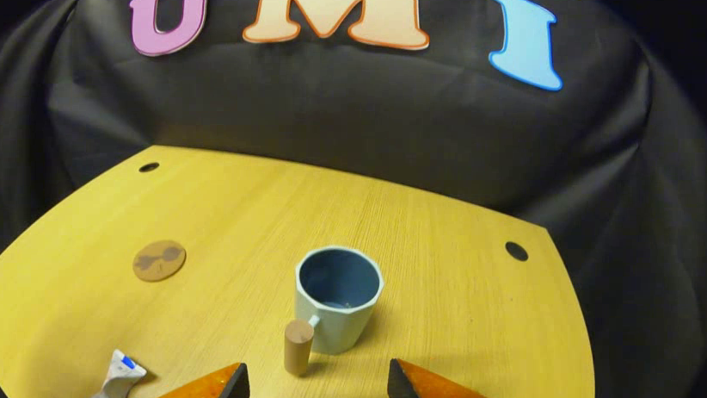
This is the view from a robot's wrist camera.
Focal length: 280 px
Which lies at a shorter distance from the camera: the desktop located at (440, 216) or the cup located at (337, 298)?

the cup

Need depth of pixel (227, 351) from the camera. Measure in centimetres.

roughly 22.0 cm

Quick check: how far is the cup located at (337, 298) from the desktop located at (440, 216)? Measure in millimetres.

roughly 333 mm

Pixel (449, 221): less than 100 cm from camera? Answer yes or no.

yes

